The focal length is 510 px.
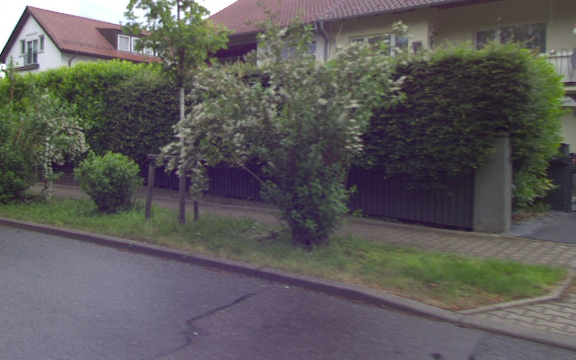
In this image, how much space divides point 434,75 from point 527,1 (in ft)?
38.7

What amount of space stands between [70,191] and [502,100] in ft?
33.4

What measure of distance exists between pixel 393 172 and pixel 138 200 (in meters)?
4.31

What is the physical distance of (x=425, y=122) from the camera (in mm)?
7764

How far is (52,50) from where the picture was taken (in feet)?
109

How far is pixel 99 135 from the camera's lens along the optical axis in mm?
12528

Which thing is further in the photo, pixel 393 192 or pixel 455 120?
pixel 393 192

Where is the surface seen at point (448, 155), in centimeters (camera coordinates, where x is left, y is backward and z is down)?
(-226, -766, -36)

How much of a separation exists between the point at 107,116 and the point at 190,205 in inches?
151

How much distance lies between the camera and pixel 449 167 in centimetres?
771

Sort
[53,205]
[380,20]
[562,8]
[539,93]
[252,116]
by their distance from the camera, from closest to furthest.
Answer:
[252,116]
[539,93]
[53,205]
[562,8]
[380,20]

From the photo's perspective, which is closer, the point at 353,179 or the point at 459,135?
the point at 353,179

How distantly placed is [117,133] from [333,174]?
24.6ft

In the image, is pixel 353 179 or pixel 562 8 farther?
pixel 562 8

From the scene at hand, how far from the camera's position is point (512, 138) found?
24.0ft

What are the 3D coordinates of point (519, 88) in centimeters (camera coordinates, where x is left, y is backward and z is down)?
(-304, -714, -120)

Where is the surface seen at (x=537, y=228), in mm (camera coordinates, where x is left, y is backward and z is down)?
(-3510, -7905, 639)

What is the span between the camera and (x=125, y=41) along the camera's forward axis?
3720 centimetres

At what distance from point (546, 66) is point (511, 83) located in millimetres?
495

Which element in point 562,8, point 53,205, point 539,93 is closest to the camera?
point 539,93

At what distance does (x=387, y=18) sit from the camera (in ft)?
62.0

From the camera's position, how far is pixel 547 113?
286 inches

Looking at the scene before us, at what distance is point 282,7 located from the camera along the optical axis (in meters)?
4.76
